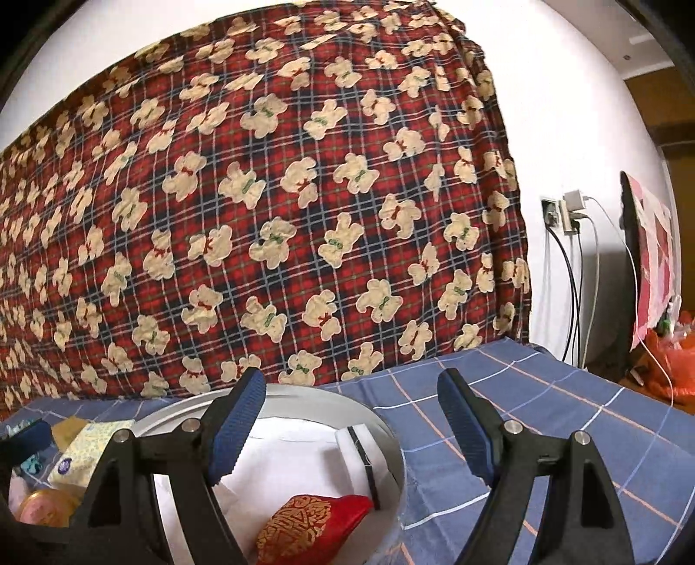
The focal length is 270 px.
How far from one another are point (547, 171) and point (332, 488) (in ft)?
2.582

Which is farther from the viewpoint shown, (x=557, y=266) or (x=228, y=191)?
(x=557, y=266)

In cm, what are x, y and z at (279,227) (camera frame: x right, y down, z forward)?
(-10.5, -10.7, 37.7)

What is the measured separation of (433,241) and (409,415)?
0.285 metres

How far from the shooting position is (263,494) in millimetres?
185

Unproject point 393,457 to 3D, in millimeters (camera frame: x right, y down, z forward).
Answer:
(29, 108, 158)

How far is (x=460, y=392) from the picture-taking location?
9.1cm

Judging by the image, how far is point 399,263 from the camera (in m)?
0.427

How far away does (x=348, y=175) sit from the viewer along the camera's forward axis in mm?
397

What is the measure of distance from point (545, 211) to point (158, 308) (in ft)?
2.739

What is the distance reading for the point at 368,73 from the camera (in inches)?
14.68

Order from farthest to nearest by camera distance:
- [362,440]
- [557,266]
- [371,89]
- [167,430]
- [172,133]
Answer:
1. [557,266]
2. [371,89]
3. [172,133]
4. [167,430]
5. [362,440]

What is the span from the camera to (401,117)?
0.393m

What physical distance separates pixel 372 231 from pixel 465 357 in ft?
0.905

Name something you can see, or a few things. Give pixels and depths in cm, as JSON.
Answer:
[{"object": "red gold-embroidered pouch", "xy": [313, 526], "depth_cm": 11.5}, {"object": "blue checked bench", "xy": [543, 413], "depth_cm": 23.5}]

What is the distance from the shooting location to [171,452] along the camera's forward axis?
2.21 inches

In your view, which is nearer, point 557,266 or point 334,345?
point 334,345

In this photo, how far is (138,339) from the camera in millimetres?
336
